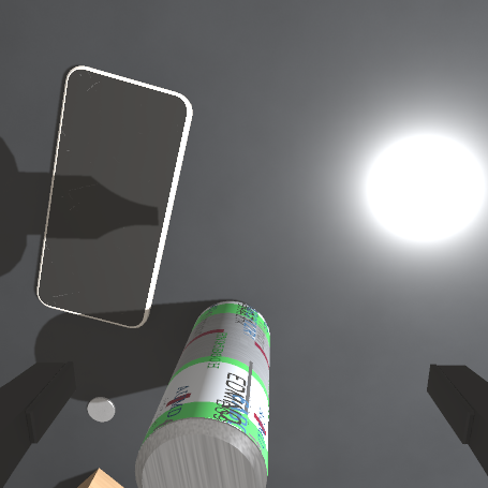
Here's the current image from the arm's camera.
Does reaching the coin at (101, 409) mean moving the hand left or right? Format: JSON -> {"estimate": "left"}
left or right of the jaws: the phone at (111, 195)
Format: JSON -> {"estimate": "left"}
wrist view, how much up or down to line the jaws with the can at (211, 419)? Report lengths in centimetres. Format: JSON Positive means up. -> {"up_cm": -4.9}
